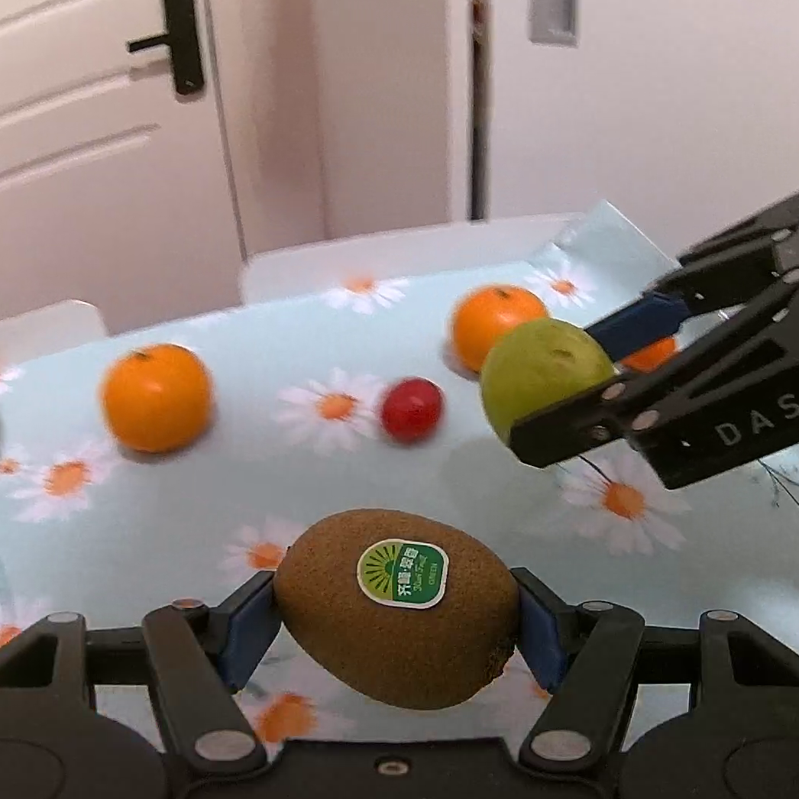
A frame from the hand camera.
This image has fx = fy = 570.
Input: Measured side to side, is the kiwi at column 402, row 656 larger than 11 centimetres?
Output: No
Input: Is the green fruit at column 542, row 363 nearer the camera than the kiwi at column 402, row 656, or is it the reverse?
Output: kiwi
